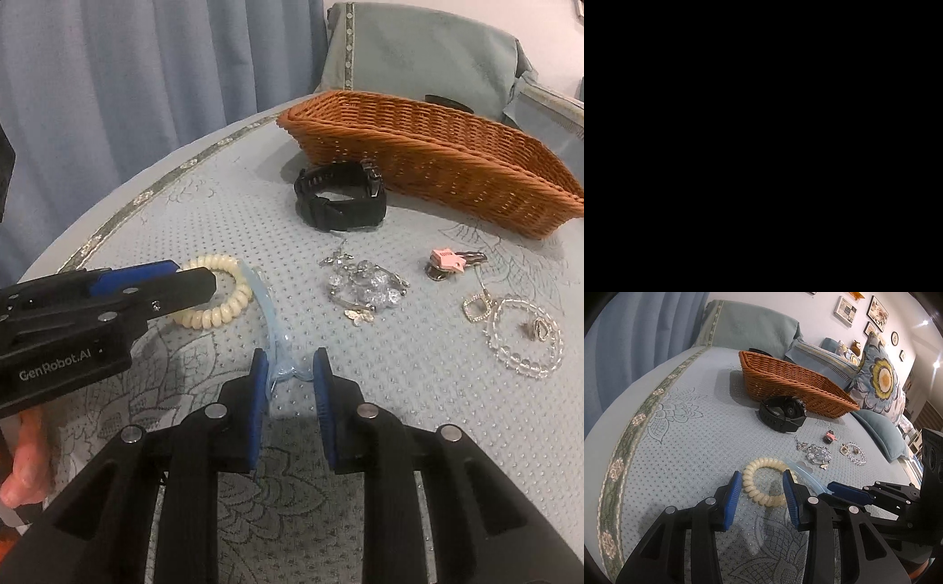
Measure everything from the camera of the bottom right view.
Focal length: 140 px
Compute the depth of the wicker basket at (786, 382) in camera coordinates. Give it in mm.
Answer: 192
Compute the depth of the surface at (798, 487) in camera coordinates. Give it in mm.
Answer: 91
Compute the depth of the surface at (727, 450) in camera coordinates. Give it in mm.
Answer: 147
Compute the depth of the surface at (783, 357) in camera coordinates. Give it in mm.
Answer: 1011
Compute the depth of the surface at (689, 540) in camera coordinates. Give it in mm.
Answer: 73
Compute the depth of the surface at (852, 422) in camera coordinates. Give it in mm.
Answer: 372
